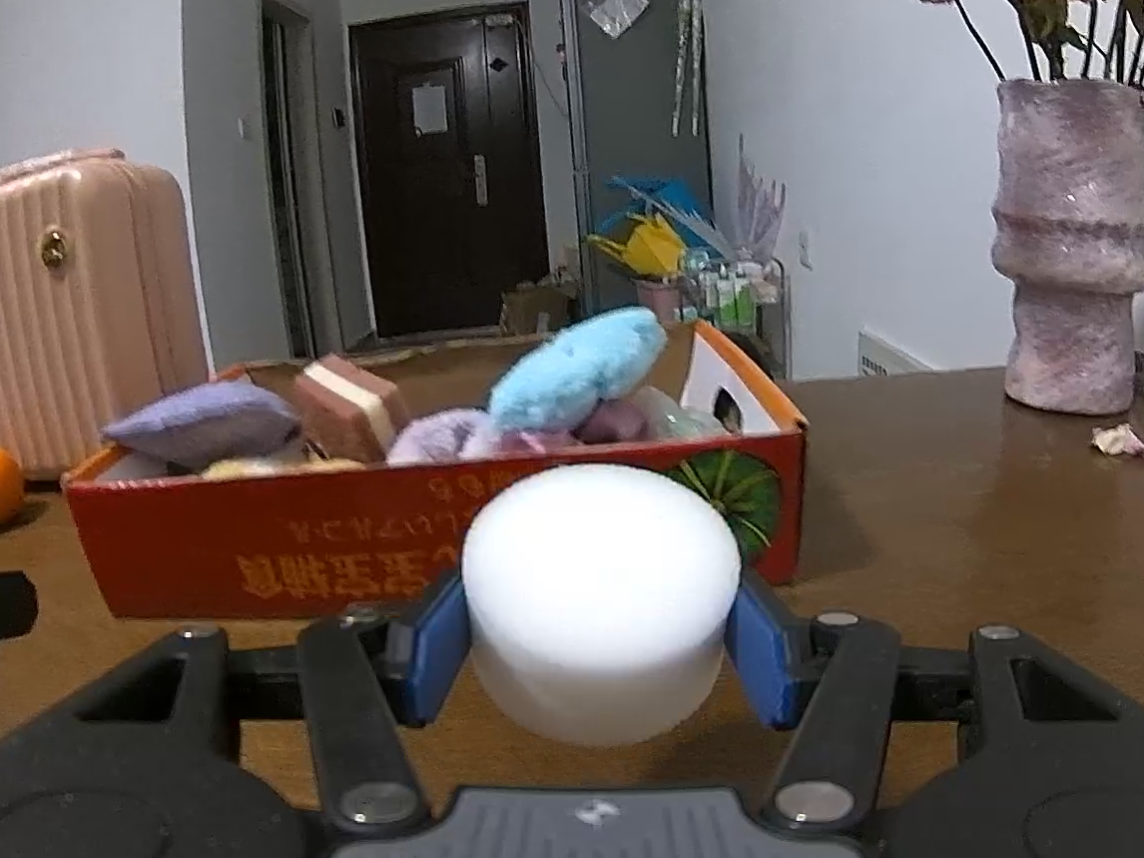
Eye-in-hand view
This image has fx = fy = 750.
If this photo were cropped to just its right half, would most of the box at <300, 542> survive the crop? No
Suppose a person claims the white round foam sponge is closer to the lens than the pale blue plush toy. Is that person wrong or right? Right
